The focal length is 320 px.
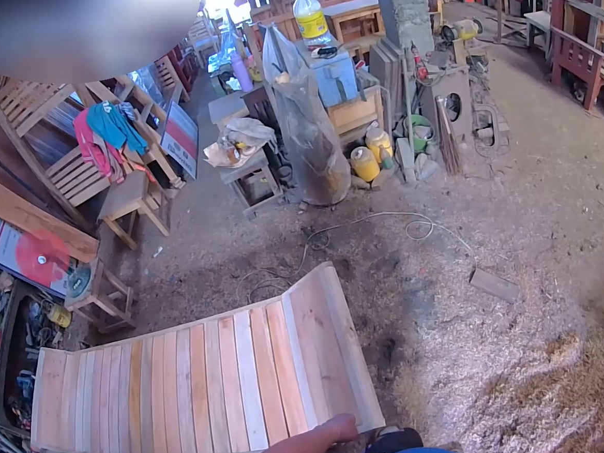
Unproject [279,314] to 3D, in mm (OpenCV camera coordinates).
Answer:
(-89, 343, 1210)

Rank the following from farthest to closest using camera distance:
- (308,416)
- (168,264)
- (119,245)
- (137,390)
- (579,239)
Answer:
(119,245) > (168,264) > (579,239) > (137,390) > (308,416)

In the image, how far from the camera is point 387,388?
50.04 inches

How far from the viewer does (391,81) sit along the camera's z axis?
1903mm

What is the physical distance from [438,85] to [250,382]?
192.4 cm

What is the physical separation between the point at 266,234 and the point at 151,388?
4.128 ft

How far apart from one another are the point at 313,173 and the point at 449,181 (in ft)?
2.953

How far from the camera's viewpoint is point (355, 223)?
6.235ft

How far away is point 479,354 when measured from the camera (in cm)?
122.3

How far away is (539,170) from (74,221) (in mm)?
4059

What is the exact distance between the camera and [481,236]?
1.644 metres

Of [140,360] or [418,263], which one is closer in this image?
[140,360]

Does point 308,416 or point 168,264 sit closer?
point 308,416

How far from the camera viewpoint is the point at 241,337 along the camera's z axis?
1201mm

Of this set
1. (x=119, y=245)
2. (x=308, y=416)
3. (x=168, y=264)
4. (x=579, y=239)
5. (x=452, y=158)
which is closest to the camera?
(x=308, y=416)

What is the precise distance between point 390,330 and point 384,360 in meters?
0.160

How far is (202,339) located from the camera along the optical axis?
1.248 metres

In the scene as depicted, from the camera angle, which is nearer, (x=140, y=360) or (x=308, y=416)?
(x=308, y=416)

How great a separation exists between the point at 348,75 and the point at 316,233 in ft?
3.198

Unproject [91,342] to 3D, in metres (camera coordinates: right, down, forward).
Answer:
(-1.724, 0.926, 2.030)

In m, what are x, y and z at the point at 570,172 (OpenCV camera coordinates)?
(1.895, -0.389, 1.636)

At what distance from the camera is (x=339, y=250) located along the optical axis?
5.981 ft

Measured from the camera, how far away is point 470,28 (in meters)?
1.605
